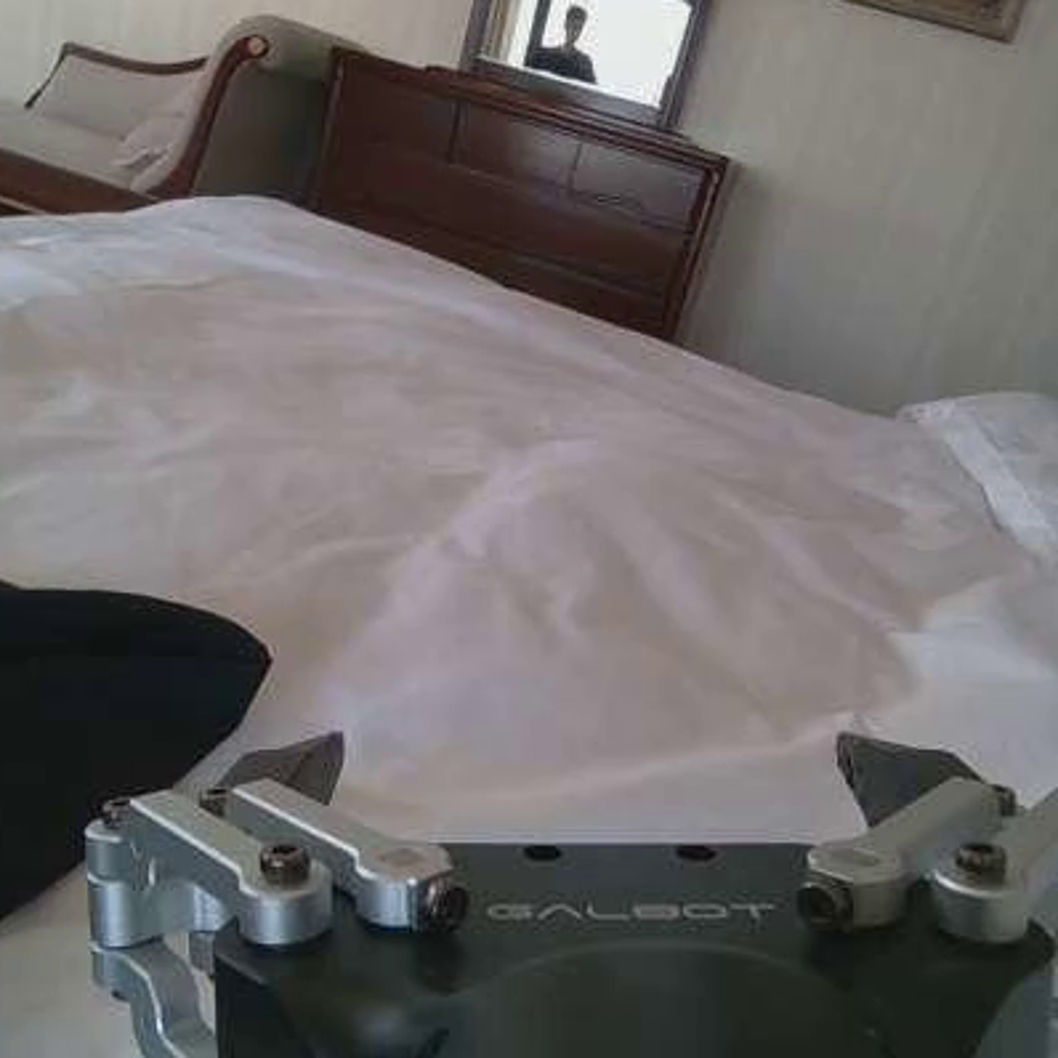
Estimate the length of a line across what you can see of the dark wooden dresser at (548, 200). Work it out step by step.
Physical size ≈ 113.4 cm
Edge pixels: (324, 133), (703, 247)
Size in pixels = √((703 − 324)² + (247 − 133)²) = 396 px
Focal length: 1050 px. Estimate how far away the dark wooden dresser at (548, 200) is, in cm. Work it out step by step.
Depth = focal length × physical size ÷ size in pixels = 1050 × 113.4 ÷ 396 = 300.7 cm
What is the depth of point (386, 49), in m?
3.348
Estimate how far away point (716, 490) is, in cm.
78.5
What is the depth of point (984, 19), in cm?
289.9
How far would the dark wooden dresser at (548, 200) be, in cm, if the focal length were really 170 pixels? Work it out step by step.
Depth = focal length × physical size ÷ size in pixels = 170 × 113.4 ÷ 396 = 48.7 cm
